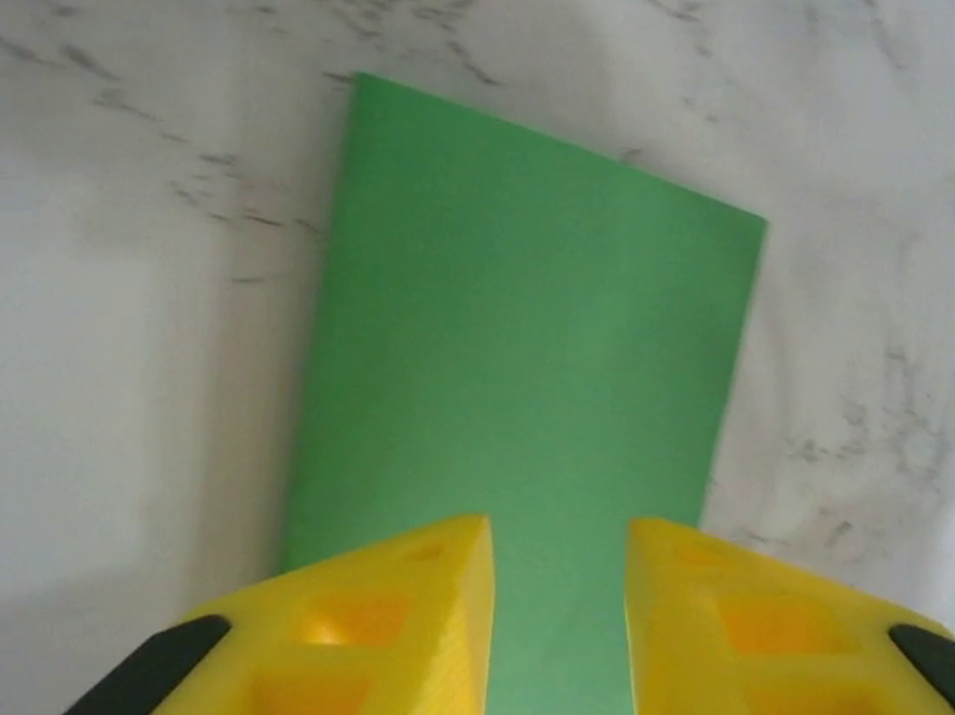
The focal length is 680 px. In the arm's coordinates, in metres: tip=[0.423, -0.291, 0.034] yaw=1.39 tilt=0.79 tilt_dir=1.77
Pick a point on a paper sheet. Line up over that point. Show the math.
Paper sheet: at (521, 379)
Going straight down, the gripper lands at: (477, 503)
Gap right in the image ≈ 0.010 m
Gap up in the image ≈ 0.020 m
Image right, in the arm's axes = (cos(yaw), sin(yaw)) = (cos(1.39), sin(1.39)) = (0.180, 0.984)
Image up, in the arm's axes = (-sin(yaw), cos(yaw)) = (-0.984, 0.180)
Move = gap right · image right + gap up · image up = 0.010 · (0.180, 0.984) + 0.020 · (-0.984, 0.180) = (-0.018, 0.013) m
Goal = tip + move = (0.423, -0.291) + (-0.018, 0.013) = (0.405, -0.278) m
Distance to move = √((-0.018)² + 0.013²) = 0.022 m
Already lined up (within 0.02 m)? 0.022 ≥ 0.02, so no
